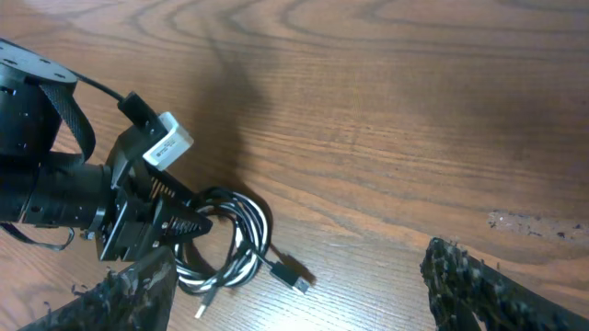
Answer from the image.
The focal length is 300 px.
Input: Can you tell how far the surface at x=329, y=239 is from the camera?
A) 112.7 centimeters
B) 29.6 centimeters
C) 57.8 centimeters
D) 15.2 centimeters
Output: B)
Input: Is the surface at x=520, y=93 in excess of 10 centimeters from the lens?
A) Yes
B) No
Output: A)
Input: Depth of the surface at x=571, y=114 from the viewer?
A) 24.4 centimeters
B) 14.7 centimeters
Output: A)
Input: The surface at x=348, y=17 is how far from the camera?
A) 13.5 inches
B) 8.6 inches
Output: A)
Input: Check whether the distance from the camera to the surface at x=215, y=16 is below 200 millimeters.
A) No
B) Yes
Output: A)
